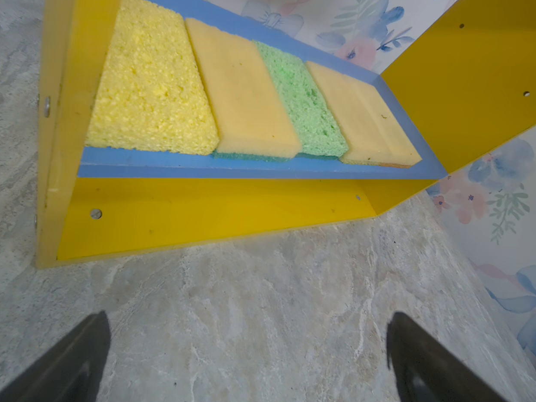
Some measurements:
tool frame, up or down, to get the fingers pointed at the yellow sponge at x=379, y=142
down

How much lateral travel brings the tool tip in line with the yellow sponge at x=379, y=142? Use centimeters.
14.3 centimeters to the right

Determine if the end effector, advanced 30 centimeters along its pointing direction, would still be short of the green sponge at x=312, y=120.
no

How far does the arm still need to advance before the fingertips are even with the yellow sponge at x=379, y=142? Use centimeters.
22.0 centimeters

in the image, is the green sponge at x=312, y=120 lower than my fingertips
no

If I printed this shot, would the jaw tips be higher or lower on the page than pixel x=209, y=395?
higher

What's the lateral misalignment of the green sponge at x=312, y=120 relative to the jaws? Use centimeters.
6.1 centimeters to the right

